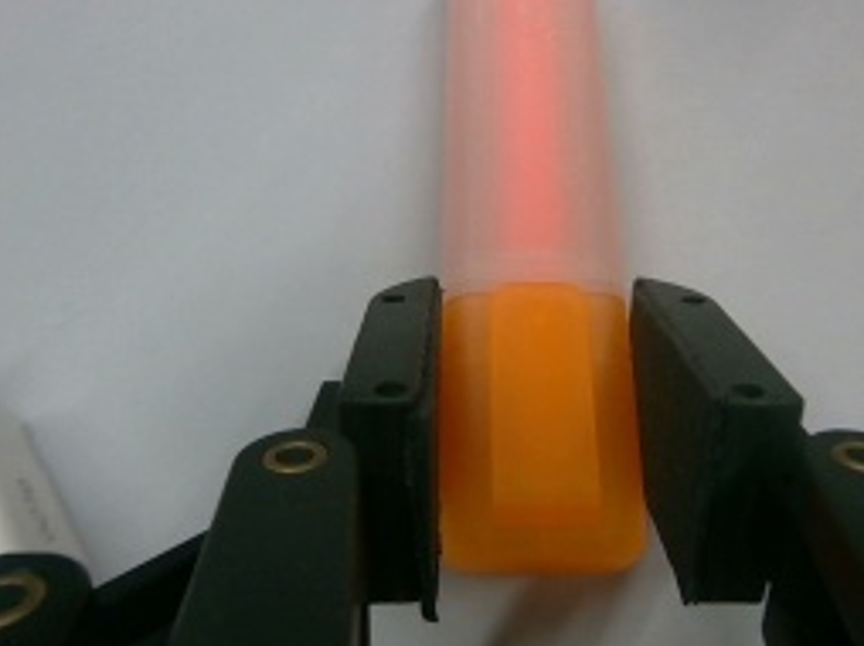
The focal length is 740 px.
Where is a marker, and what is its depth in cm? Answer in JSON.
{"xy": [539, 481], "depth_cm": 8.2}
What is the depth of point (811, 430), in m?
0.11
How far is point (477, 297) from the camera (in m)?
0.09
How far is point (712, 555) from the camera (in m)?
0.08
